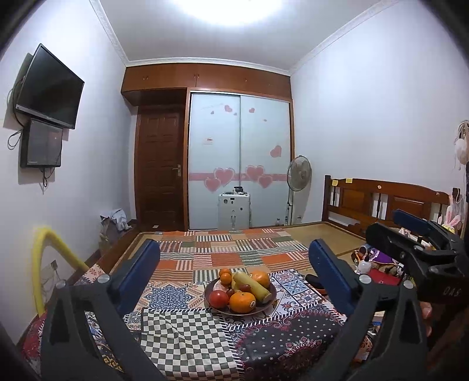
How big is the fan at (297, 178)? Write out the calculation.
Physical size ≈ 43.8 cm
Endpoints: (294, 191), (304, 156)
Apparent size = √((304 - 294)² + (191 - 156)²) = 36 px
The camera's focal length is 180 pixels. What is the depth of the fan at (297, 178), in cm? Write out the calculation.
Distance = focal length × physical size / apparent size = 180 × 43.8 / 36 = 219.0 cm
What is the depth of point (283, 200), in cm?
256.6
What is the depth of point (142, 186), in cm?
272.0
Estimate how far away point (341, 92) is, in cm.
144.8
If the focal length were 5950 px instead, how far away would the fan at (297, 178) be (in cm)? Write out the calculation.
Distance = focal length × physical size / apparent size = 5950 × 43.8 / 36 = 7239.2 cm
